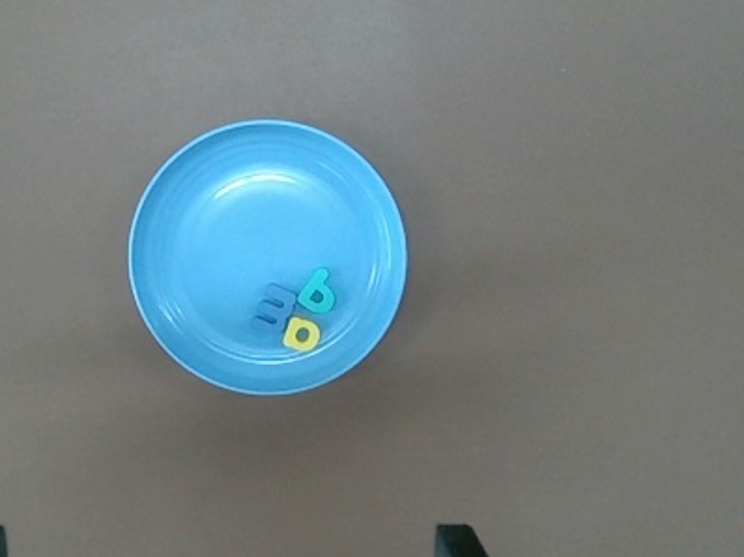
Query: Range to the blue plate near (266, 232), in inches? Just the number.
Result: 20.9
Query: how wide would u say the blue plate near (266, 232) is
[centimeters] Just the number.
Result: 19.6
